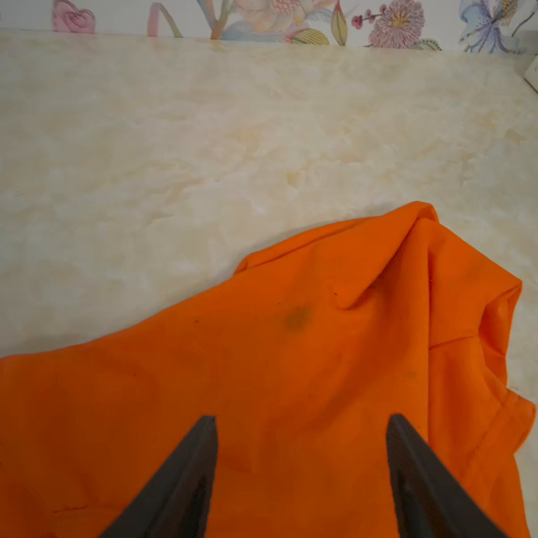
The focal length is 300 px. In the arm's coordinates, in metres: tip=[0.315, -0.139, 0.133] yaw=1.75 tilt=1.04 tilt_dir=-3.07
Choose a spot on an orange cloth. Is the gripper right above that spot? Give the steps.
Orange cloth: at (354, 326)
Where the gripper would land: (276, 447)
Error right in the picture ≈ 0.050 m
Error up in the picture ≈ 0.067 m
Picture right, in the arm's axes = (cos(yaw), sin(yaw)) = (cos(1.75), sin(1.75)) = (-0.178, 0.984)
Picture up, in the arm's axes = (-sin(yaw), cos(yaw)) = (-0.984, -0.178)
Move = error right × picture right + error up × picture up = 0.050 × (-0.178, 0.984) + 0.067 × (-0.984, -0.178) = (-0.075, 0.037) m
Goal = tip + move = (0.315, -0.139) + (-0.075, 0.037) = (0.240, -0.102) m
Distance to move = √((-0.075)² + 0.037²) = 0.084 m
Lined up (within 0.02 m)? 0.084 ≥ 0.02, so no
